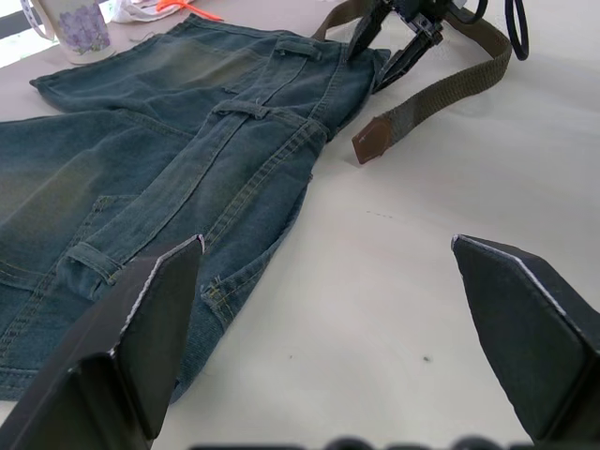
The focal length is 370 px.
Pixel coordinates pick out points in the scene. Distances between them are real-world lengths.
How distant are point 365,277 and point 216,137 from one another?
6.99 inches

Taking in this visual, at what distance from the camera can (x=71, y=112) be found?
417mm

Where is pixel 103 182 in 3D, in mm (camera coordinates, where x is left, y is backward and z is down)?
(170, -320, -33)

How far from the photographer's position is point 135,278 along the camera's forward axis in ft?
0.234

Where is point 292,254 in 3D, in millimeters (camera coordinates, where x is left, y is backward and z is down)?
(5, -251, 23)

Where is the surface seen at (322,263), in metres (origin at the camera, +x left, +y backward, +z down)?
(-0.015, -0.244, 0.028)

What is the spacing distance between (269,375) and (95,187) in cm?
22.9

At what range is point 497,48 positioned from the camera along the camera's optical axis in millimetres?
404

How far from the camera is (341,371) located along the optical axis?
192 mm

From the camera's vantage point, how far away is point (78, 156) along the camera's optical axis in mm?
346

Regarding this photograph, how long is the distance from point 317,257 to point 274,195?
0.061m

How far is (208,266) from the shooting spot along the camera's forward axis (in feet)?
0.763

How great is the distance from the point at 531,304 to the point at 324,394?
13.9cm

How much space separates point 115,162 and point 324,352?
260mm

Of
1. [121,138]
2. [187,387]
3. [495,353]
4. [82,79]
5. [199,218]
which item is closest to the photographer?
[495,353]

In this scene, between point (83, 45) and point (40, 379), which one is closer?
point (40, 379)

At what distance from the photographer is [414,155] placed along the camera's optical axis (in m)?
0.312

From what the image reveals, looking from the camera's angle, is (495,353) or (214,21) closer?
(495,353)

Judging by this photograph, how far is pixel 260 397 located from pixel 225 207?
0.136 metres

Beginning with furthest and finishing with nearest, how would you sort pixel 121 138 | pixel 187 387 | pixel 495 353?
pixel 121 138
pixel 187 387
pixel 495 353

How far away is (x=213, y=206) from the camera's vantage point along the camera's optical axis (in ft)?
0.904

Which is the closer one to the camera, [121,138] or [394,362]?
[394,362]

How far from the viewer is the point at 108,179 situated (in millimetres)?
322
